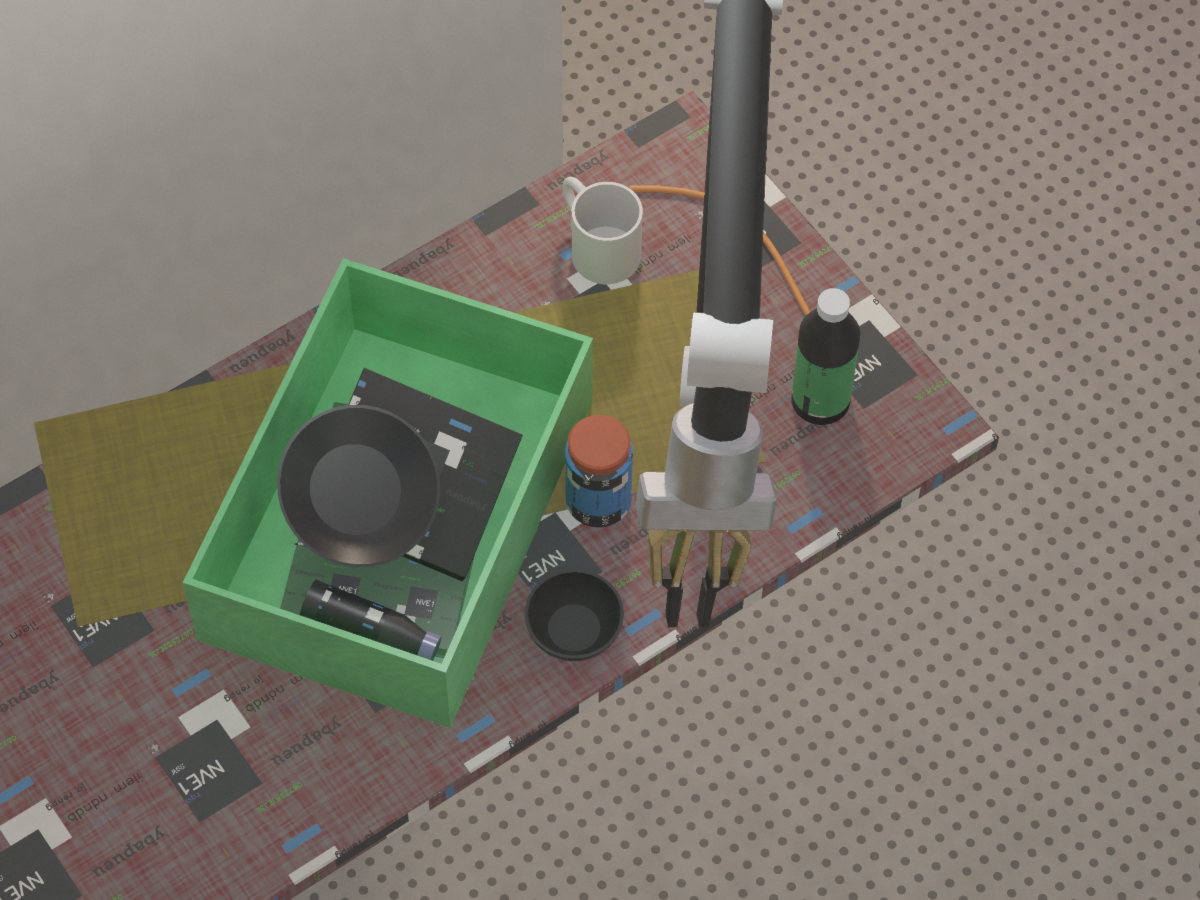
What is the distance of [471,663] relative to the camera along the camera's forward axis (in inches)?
114.32

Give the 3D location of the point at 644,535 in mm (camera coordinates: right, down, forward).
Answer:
(43, 83, 3007)

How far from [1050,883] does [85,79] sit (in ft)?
5.031

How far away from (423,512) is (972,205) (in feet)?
5.006

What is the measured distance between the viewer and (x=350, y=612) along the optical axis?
9.472 feet

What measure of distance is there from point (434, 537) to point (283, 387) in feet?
0.667

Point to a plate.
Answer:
(358, 486)

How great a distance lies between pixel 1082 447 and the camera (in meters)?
4.039

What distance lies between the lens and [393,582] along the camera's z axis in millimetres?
2954

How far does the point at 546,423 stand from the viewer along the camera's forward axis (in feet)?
10.056

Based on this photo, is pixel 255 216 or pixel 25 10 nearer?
pixel 25 10

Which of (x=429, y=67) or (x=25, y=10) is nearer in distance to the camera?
(x=25, y=10)

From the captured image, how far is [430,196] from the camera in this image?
3.636 metres

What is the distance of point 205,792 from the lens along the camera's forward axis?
287.0 centimetres

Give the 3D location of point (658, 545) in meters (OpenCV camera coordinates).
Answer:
(0.047, 0.077, 2.507)

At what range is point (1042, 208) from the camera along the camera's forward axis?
13.864 ft

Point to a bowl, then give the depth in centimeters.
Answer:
[574, 615], 295.9 centimeters

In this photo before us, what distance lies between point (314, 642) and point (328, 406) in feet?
1.029

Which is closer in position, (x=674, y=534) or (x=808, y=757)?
(x=674, y=534)
